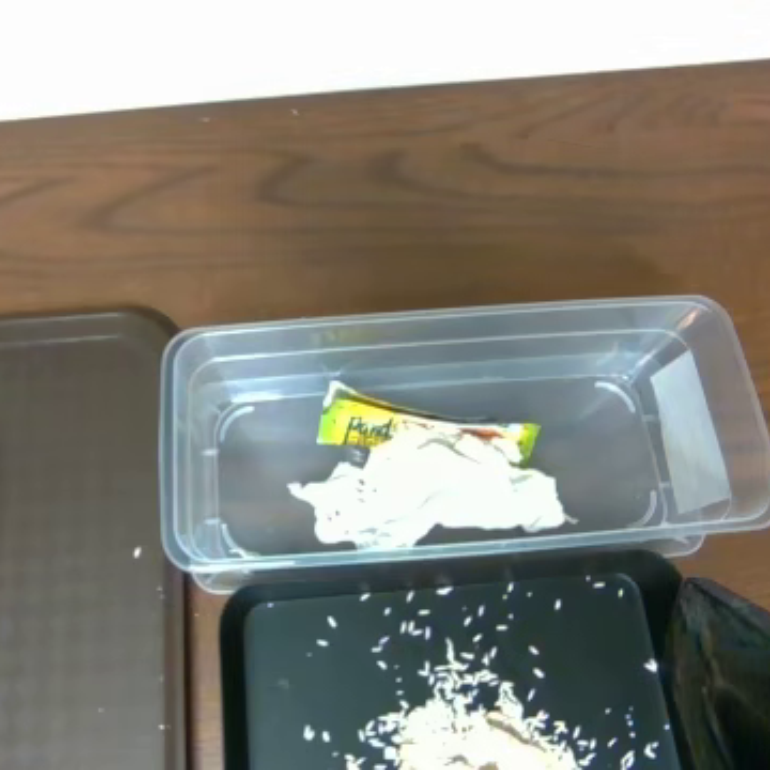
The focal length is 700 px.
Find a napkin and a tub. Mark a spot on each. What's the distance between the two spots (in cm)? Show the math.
Napkin: at (430, 499), depth ~ 42.9 cm
Tub: at (709, 351), depth ~ 39.7 cm
Offset across the image ~ 17.9 cm
Depth offset = 42.9 - 39.7 = 3.2 cm
Distance = sqrt(offset across the image**2 + depth offset**2) = sqrt(17.9**2 + 3.2**2) = 18.2 cm
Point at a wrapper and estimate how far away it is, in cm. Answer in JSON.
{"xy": [420, 428], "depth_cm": 44.2}
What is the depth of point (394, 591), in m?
0.433
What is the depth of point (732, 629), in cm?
8.1
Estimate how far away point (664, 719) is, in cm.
40.4
